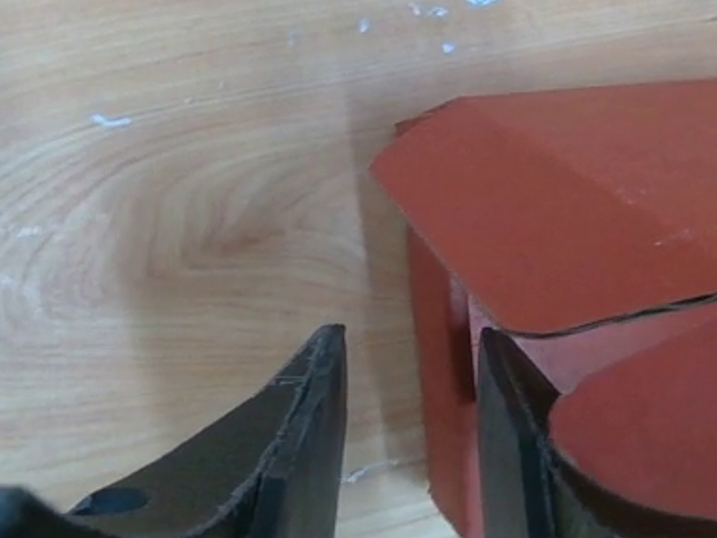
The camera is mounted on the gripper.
[request] distance camera point (108, 271)
[reply] ~15.8 cm
[request] Please compare point (341, 260) and point (320, 377) and say which is nearer to the camera.
[reply] point (320, 377)
[request] Tell me how far into the scene point (270, 81) sits, measured from the camera.
[reply] ~16.0 cm
[request] I'd like to know the distance between point (108, 271) and point (320, 377).
[reply] ~6.0 cm
[request] What's the range from the camera to point (17, 418)?
[reply] ~15.8 cm
